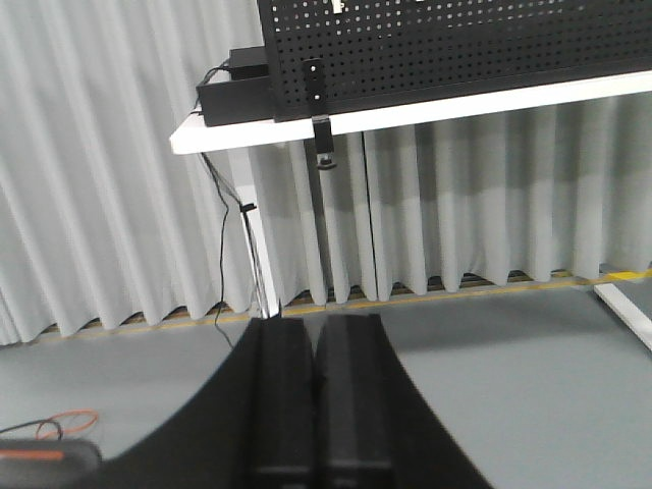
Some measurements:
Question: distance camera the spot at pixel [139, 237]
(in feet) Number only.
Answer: 5.6

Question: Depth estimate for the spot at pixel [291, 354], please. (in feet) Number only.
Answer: 0.3

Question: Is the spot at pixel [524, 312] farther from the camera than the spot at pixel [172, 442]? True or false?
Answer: true

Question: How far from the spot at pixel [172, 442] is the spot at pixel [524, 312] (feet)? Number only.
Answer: 5.7

